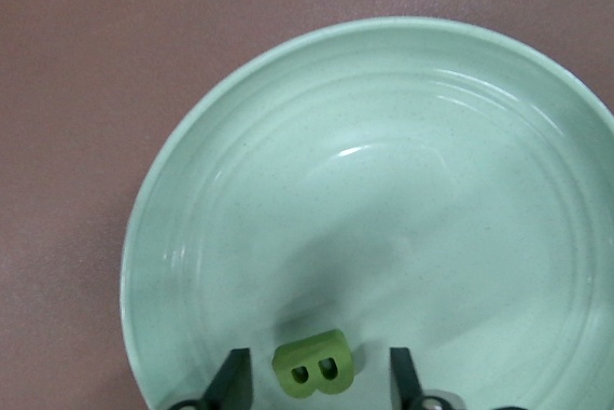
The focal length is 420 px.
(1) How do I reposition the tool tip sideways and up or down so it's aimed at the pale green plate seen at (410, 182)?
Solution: right: 3.6 cm, up: 7.2 cm
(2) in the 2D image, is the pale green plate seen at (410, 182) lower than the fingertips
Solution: no
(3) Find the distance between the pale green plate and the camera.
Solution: about 16.7 cm
